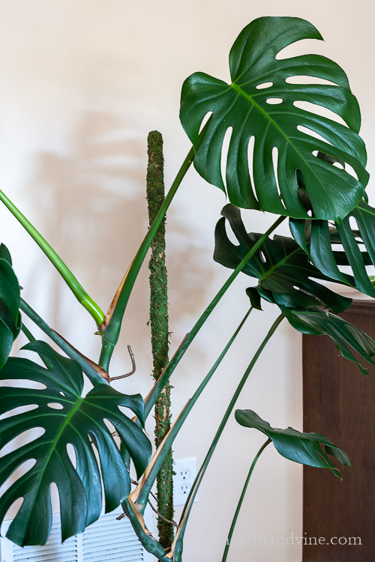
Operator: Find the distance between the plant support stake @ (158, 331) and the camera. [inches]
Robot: Approximately 63.9 inches.
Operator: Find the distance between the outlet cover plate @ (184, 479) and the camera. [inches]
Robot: Approximately 77.4 inches.
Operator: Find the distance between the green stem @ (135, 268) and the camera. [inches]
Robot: Approximately 58.0 inches.
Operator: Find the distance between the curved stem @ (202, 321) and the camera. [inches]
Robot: Approximately 60.6 inches.
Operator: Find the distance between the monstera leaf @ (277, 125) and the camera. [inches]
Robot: Approximately 55.3 inches.
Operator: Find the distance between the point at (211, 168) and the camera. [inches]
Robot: Approximately 54.8 inches.
